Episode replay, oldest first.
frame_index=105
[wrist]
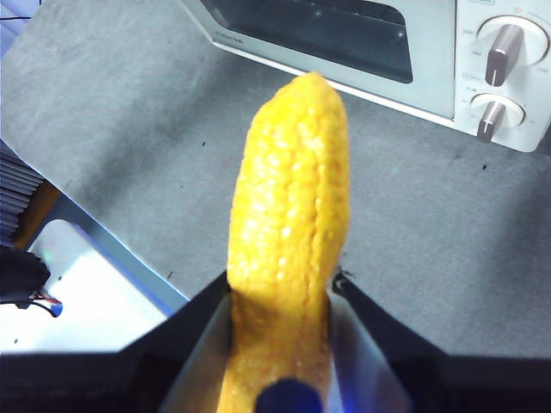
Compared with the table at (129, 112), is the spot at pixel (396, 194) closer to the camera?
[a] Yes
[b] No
a
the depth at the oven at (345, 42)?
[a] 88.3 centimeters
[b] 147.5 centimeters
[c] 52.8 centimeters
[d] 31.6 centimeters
d
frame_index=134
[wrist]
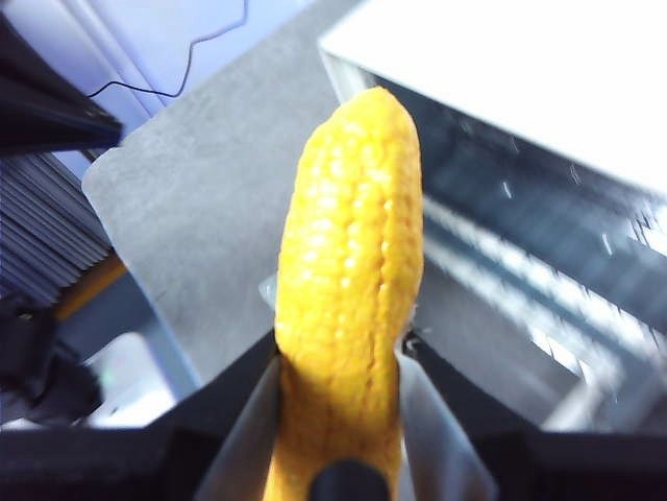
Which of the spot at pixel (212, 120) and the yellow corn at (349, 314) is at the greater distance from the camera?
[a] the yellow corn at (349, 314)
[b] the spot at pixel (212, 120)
b
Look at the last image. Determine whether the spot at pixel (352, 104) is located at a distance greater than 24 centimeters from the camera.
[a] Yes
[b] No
b
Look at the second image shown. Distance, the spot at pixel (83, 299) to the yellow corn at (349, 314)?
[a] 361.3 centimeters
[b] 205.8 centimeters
b
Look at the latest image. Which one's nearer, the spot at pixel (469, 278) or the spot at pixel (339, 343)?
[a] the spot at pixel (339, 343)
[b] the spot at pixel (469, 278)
a
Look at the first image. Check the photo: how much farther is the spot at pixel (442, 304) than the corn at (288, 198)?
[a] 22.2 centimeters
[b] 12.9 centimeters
a
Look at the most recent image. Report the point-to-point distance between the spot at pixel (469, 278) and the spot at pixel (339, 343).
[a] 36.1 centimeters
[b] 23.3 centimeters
a
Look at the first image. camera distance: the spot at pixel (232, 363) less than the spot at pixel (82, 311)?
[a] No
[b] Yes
b
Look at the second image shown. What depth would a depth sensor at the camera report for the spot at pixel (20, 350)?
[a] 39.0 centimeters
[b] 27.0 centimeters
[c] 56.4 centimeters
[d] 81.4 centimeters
a
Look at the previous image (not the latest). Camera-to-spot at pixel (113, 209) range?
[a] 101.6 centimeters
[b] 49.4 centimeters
b
